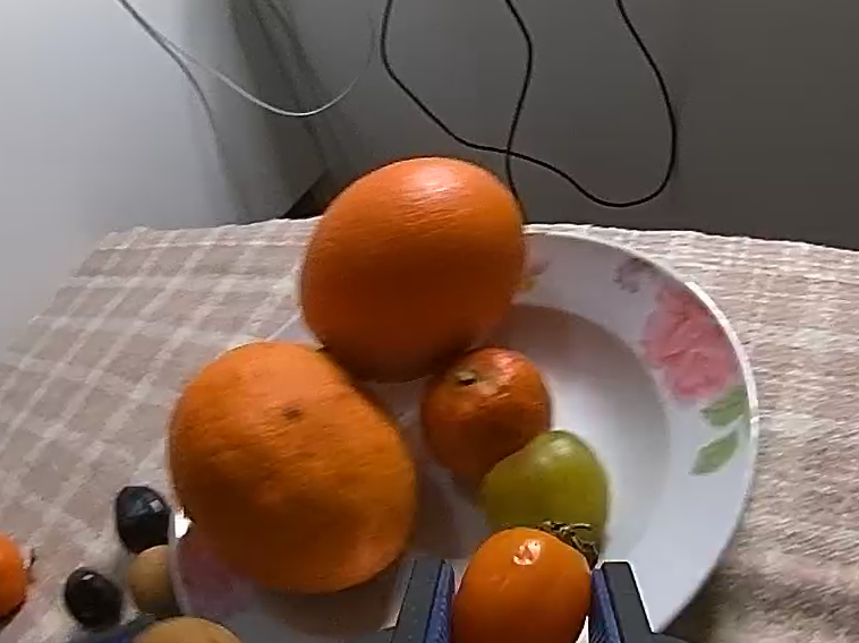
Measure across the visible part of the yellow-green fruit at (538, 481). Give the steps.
True size ≈ 3.3 cm
Opposite edges: (485, 475), (609, 489)
Size in pixels = √((609 − 485)² + (489 − 475)²) = 125 px
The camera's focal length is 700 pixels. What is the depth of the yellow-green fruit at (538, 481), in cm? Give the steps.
Depth = focal length × true size ÷ size in pixels = 700 × 3.3 ÷ 125 = 18.5 cm
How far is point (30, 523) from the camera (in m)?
0.273
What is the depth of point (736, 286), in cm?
25.0
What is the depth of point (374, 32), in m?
0.541
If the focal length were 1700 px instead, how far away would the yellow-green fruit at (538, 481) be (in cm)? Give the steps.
Depth = focal length × true size ÷ size in pixels = 1700 × 3.3 ÷ 125 = 44.9 cm
